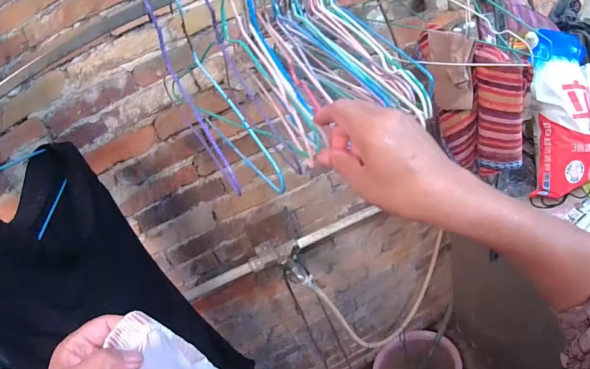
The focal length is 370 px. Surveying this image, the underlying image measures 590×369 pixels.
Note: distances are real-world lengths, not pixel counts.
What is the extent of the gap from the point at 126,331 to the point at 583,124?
3.072ft

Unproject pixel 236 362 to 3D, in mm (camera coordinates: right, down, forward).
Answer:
(-173, 503, 964)

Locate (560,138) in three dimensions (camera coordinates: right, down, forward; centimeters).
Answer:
(62.8, -11.7, 71.9)

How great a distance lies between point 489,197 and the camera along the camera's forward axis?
26.3cm

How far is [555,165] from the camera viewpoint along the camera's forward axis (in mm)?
734

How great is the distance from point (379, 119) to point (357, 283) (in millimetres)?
1009

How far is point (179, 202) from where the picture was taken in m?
0.857

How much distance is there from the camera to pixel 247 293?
3.459ft

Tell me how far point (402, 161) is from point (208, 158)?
2.127 ft

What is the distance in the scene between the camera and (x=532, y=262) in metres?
0.256

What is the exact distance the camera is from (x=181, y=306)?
78.9cm

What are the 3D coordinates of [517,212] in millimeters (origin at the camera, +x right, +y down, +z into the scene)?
(177, 22, 259)

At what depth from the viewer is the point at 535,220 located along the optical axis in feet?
0.846

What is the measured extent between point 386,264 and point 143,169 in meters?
0.836

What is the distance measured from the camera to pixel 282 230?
3.158ft

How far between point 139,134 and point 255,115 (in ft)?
0.857

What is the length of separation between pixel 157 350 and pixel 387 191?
0.211 m

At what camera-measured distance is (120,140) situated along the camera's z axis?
2.453 ft
